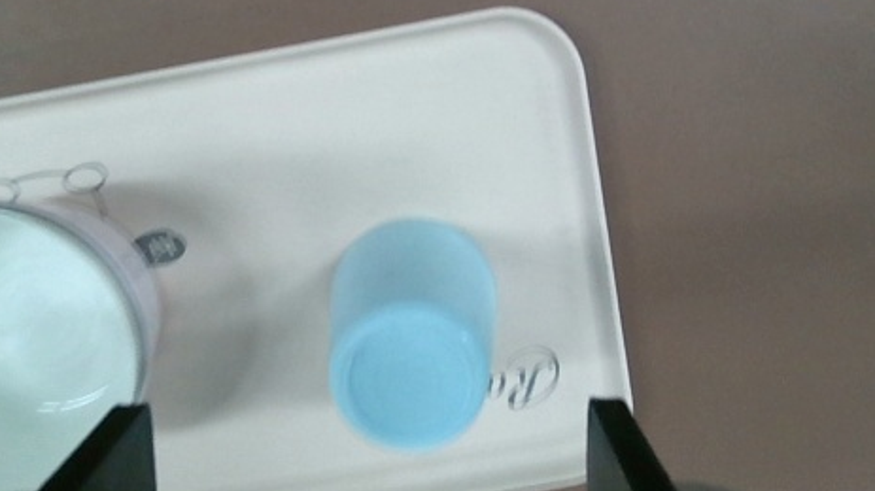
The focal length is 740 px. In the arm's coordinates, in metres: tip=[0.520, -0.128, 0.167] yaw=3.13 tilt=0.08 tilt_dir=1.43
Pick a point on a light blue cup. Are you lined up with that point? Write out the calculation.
Light blue cup: at (416, 291)
Spot straight below the gripper: (400, 215)
Gap right in the image: about 0.008 m
Gap up in the image: about -0.010 m
Image right, in the arm's axes = (cos(yaw), sin(yaw)) = (cos(3.13), sin(3.13)) = (-1.000, 0.012)
Image up, in the arm's axes = (-sin(yaw), cos(yaw)) = (-0.012, -1.000)
Move = gap right * image right + gap up * image up = 0.008 * (-1.000, 0.012) + (-0.010) * (-0.012, -1.000) = (-0.008, 0.010) m
New position = tip + move = (0.520, -0.128) + (-0.008, 0.010) = (0.512, -0.118) m
Length of the move = sqrt((-0.008)^2 + 0.010^2) = 0.013 m
Lined up (within 0.02 m)? 0.013 < 0.02, so yes
